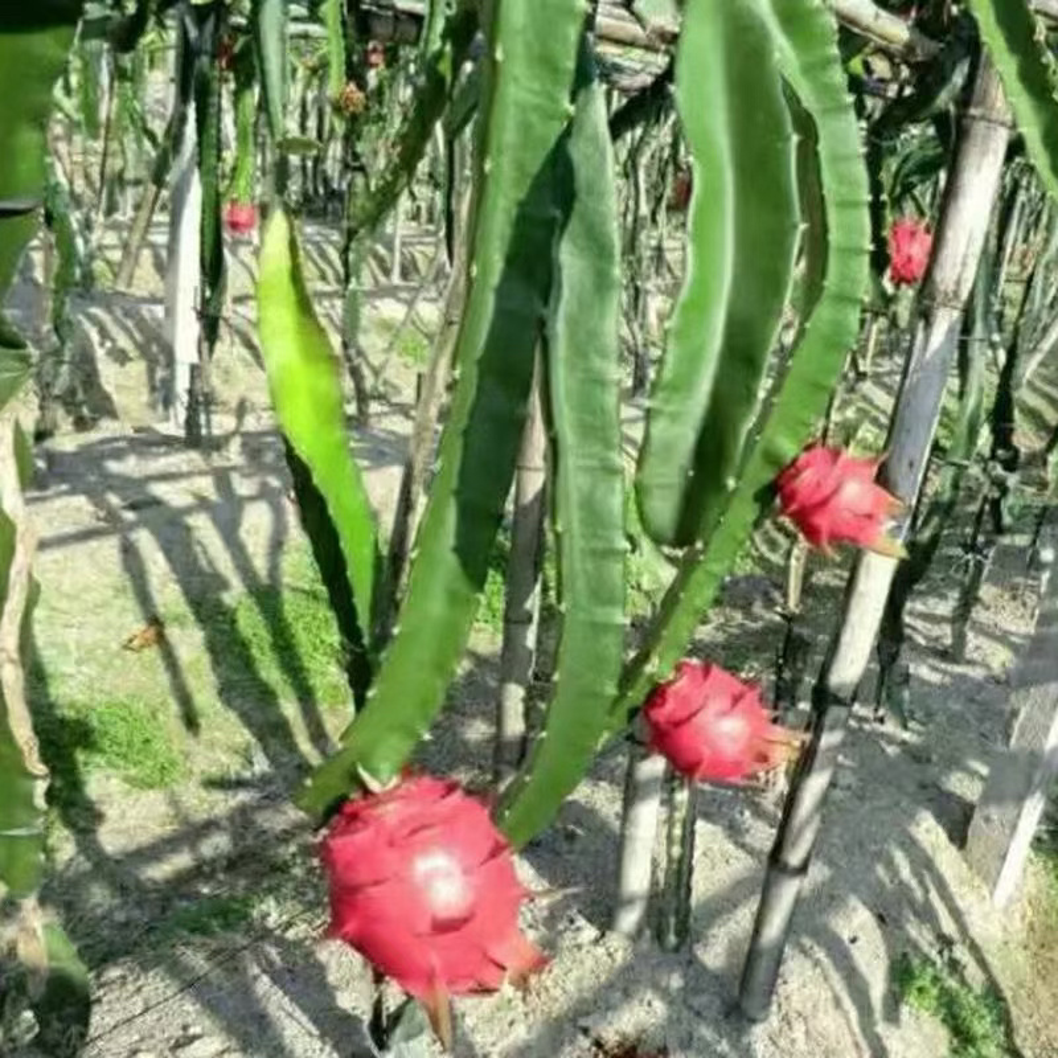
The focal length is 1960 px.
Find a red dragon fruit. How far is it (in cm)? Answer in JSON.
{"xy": [427, 890], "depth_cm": 100.5}
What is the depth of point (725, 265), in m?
1.108
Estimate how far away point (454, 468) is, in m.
1.066
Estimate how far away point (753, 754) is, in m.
1.294
